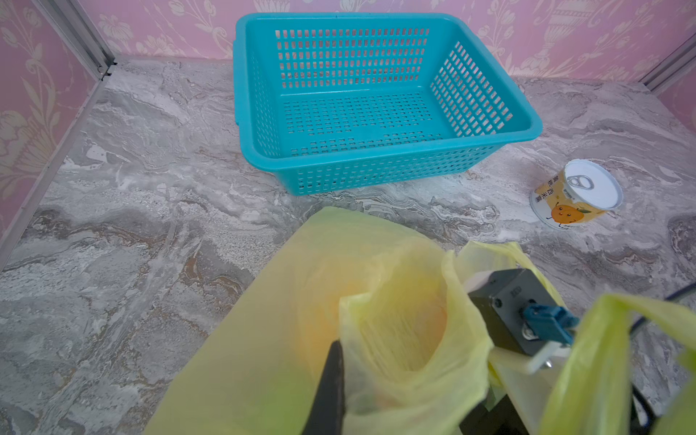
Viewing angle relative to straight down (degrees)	29 deg
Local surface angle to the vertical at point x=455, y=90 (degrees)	13 deg
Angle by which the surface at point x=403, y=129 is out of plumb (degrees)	89 deg
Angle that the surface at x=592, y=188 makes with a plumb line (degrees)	89 deg
